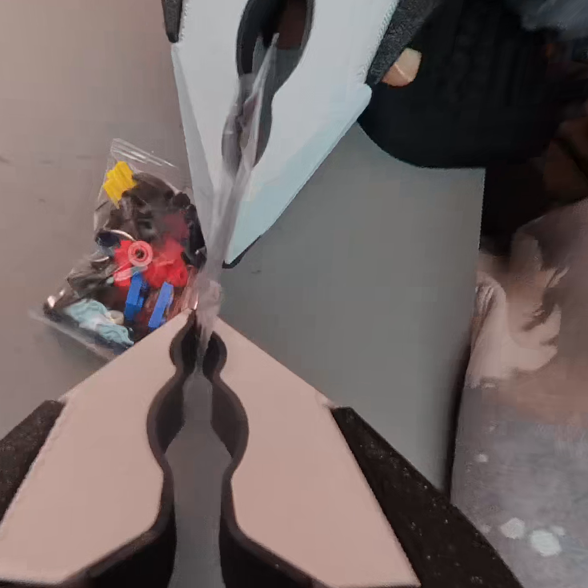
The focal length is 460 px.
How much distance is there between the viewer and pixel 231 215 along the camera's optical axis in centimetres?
14.9

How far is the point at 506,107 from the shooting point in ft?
1.017

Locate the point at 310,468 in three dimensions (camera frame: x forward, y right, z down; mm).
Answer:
(80, 2, 32)

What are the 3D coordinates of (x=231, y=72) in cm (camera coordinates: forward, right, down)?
(14.4, -2.1, -6.2)

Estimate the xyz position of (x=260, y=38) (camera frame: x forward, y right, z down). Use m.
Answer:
(0.169, -0.015, -0.082)

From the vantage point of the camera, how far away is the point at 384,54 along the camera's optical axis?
14.0 centimetres

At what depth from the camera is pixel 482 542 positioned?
72 millimetres

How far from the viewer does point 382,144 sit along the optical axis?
0.868 feet

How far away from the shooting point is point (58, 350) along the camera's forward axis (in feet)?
0.441

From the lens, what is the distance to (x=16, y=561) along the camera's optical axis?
54mm

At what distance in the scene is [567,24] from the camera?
0.323 metres

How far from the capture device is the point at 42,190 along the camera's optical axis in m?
0.148
